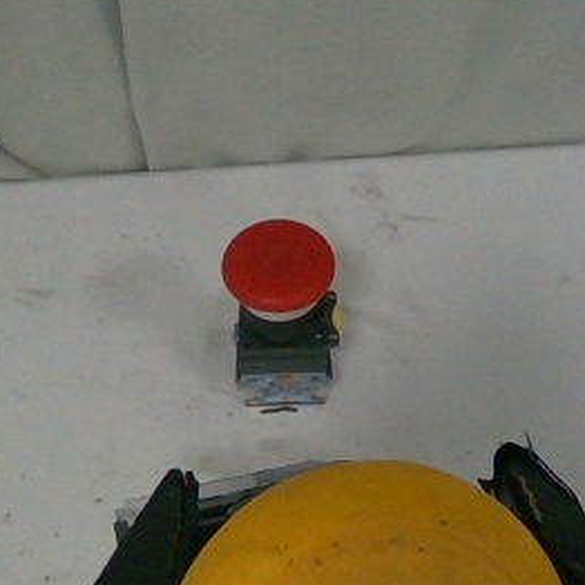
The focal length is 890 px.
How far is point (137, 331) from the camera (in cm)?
37.7
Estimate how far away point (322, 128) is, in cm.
39.9
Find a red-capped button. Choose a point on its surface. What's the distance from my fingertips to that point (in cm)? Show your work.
Where the fingertips would meet: at (307, 482), depth ≈ 10.0 cm
Red-capped button: at (277, 262), depth ≈ 29.9 cm
Forward = object depth - fingertip depth = 29.9 - 10.0 = 19.9 cm
Right of the fingertips ≈ 0.5 cm
Down from the fingertips ≈ -2.9 cm
Total distance = √(forward² + right² + down²) = √(19.9² + 0.5² + (-2.9)²) = 20.1 cm
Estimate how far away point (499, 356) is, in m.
0.358
